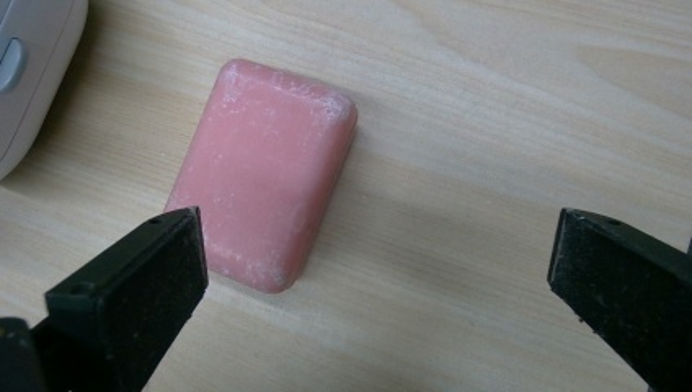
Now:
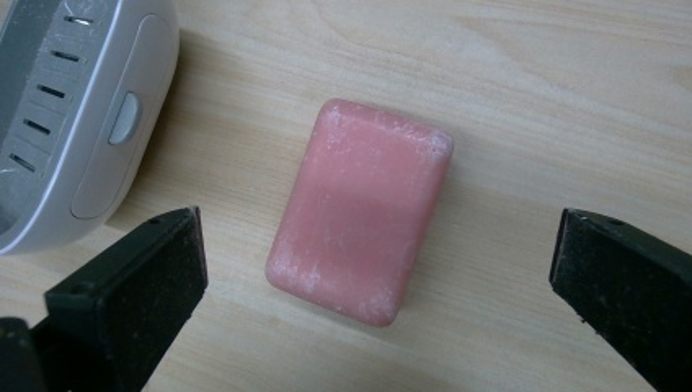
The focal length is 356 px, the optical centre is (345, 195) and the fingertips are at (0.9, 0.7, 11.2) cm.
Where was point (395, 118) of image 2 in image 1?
[293, 79]
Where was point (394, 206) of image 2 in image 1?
[285, 168]
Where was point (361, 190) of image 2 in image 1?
[254, 150]
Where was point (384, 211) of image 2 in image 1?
[275, 172]
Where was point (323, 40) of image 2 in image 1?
[243, 5]
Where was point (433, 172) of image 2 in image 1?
[327, 134]
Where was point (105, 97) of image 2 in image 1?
out of view
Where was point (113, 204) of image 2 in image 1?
[3, 162]
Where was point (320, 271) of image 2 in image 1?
[208, 233]
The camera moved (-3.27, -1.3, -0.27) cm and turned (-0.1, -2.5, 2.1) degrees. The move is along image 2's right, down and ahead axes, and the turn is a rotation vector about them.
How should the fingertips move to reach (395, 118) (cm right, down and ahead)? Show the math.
In image 1: (293, 79)
Lens distortion: small
Corrected for the turn = (293, 79) rotated by (0.1, 2.5, -2.1) degrees = (305, 81)
Disparity in x = 305 - 395 = -90 px
Pixels from centre = 305 - 345 = -40 px
Depth = (focal length * move right - pixels from centre * move ahead) / disparity = (356 * (-3.27) - (-40) * (-0.27)) / (-90) = (-1164.12 - 10.8) / (-90) = -1174.92 / (-90) = 13.1 cm
Right of the camera = (x - centre x) * depth / focal length = (395 - 345) * 13.1 / 356 = 1.8 cm
Down from the camera = (y - centre y) * depth / focal length = (118 - 195) * 13.1 / 356 = -2.8 cm
Offset = (right, down, depth) - fingertips = (1.8, -2.8, 13.1) - (0.9, 0.7, 11.2) = (0.9, -3.5, 1.9) cm
Would closing now pinch that exact spot? no
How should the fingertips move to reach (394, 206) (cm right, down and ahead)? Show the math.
In image 1: (285, 168)
Lens distortion: small
Corrected for the turn = (285, 168) rotated by (0.1, 2.5, -2.1) degrees = (300, 169)
Disparity in x = 300 - 394 = -94 px
Pixels from centre = 300 - 345 = -45 px
Depth = (focal length * move right - pixels from centre * move ahead) / disparity = (356 * (-3.27) - (-45) * (-0.27)) / (-94) = (-1164.12 - 12.15) / (-94) = -1176.27 / (-94) = 12.5 cm
Right of the camera = (x - centre x) * depth / focal length = (394 - 345) * 12.5 / 356 = 1.7 cm
Down from the camera = (y - centre y) * depth / focal length = (206 - 195) * 12.5 / 356 = 0.4 cm
Offset = (right, down, depth) - fingertips = (1.7, 0.4, 12.5) - (0.9, 0.7, 11.2) = (0.8, -0.3, 1.3) cm
Would closing now pinch that exact spot? maybe
